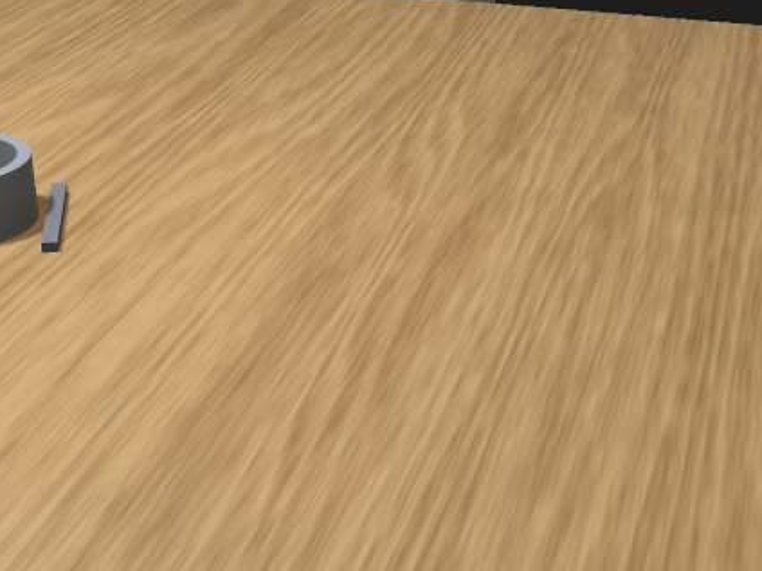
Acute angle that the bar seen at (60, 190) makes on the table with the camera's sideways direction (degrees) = 82°
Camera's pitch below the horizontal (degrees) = 28°
